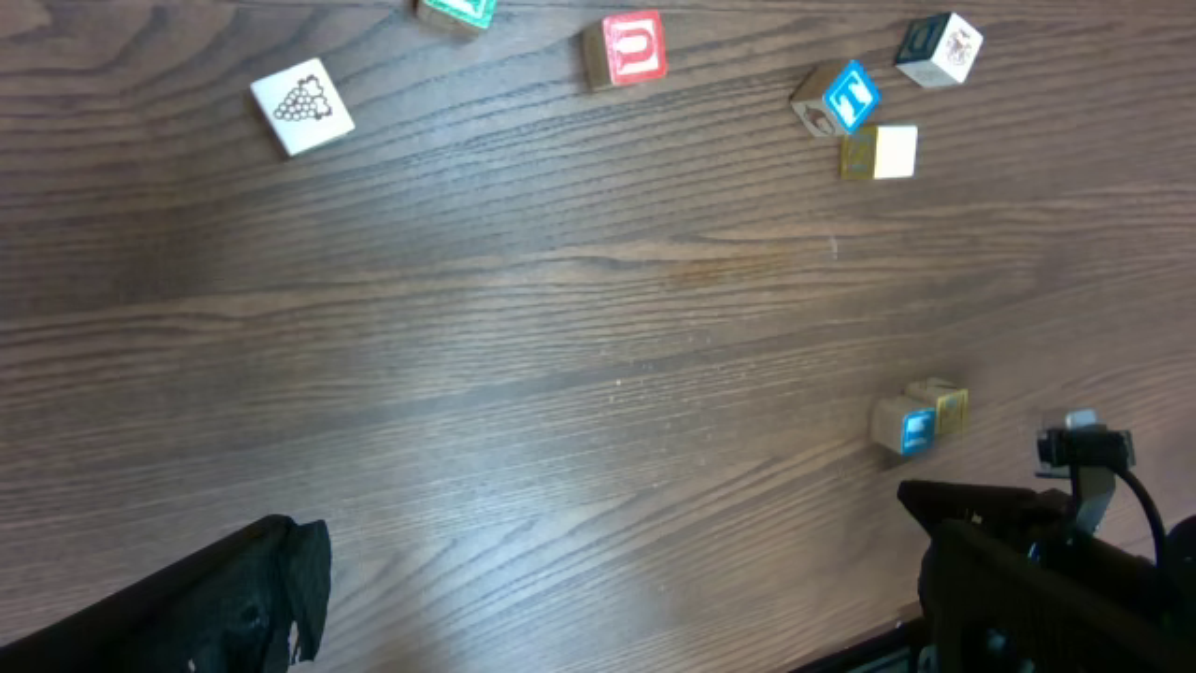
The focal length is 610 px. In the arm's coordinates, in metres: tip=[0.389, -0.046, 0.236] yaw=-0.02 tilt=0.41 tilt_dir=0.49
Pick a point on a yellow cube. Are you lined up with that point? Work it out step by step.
Yellow cube: at (879, 157)
Spot straight below the gripper: (430, 288)
Offset right in the image: about 0.260 m
Offset up in the image: about 0.070 m
Image right, in the arm's axes = (cos(yaw), sin(yaw)) = (cos(-0.02), sin(-0.02)) = (1.000, -0.020)
Image up, in the arm's axes = (-sin(yaw), cos(yaw)) = (0.020, 1.000)
Move = offset right * image right + offset up * image up = 0.260 * (1.000, -0.020) + 0.070 * (0.020, 1.000) = (0.261, 0.065) m
Target = tip + move = (0.389, -0.046) + (0.261, 0.065) = (0.650, 0.019) m
Length of the move = sqrt(0.261^2 + 0.065^2) = 0.269 m
Lined up (within 0.02 m)? 0.269 >= 0.02, so no
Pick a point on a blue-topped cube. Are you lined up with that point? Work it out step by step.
Blue-topped cube: at (836, 96)
Spot straight below the gripper: (430, 288)
Offset right in the image: about 0.221 m
Offset up in the image: about 0.102 m
Image right, in the arm's axes = (cos(yaw), sin(yaw)) = (cos(-0.02), sin(-0.02)) = (1.000, -0.020)
Image up, in the arm's axes = (-sin(yaw), cos(yaw)) = (0.020, 1.000)
Move = offset right * image right + offset up * image up = 0.221 * (1.000, -0.020) + 0.102 * (0.020, 1.000) = (0.223, 0.098) m
Target = tip + move = (0.389, -0.046) + (0.223, 0.098) = (0.612, 0.052) m
Length of the move = sqrt(0.223^2 + 0.098^2) = 0.244 m
Lined up (within 0.02 m)? 0.244 >= 0.02, so no
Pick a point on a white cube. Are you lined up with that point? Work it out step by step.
White cube: at (940, 47)
Spot straight below the gripper: (430, 288)
Offset right in the image: about 0.294 m
Offset up in the image: about 0.134 m
Image right, in the arm's axes = (cos(yaw), sin(yaw)) = (cos(-0.02), sin(-0.02)) = (1.000, -0.020)
Image up, in the arm's axes = (-sin(yaw), cos(yaw)) = (0.020, 1.000)
Move = offset right * image right + offset up * image up = 0.294 * (1.000, -0.020) + 0.134 * (0.020, 1.000) = (0.297, 0.128) m
Target = tip + move = (0.389, -0.046) + (0.297, 0.128) = (0.686, 0.082) m
Length of the move = sqrt(0.297^2 + 0.128^2) = 0.323 m
Lined up (within 0.02 m)? 0.323 >= 0.02, so no
